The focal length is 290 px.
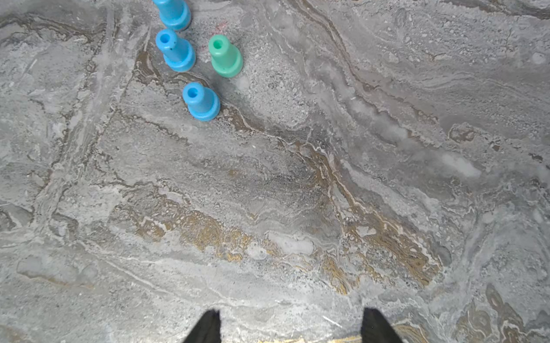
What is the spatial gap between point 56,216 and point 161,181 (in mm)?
94

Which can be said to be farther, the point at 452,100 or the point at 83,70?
the point at 83,70

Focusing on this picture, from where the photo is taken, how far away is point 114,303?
0.838 feet

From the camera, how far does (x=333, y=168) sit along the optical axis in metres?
0.248

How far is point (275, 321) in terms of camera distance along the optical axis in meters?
0.242

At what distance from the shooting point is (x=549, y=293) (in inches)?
8.77

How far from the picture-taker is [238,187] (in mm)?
254

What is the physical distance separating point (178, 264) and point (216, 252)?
0.110ft

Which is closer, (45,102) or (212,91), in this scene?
(212,91)

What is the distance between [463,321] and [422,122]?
0.154m

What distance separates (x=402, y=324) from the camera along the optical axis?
0.761 ft

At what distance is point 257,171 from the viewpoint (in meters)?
0.254

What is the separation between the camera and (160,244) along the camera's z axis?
25.6cm

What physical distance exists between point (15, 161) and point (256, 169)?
21.4 centimetres

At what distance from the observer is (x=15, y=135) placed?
0.908 ft

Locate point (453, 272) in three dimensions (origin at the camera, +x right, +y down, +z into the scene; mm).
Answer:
(146, 76, 231)

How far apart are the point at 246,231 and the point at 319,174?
7.6 cm

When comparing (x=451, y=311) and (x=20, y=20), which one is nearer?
(x=451, y=311)

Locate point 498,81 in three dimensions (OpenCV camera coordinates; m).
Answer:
(0.195, -0.073, 0.240)

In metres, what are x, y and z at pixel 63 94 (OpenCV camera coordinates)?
(-0.189, -0.065, 0.276)

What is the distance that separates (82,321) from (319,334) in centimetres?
19.4
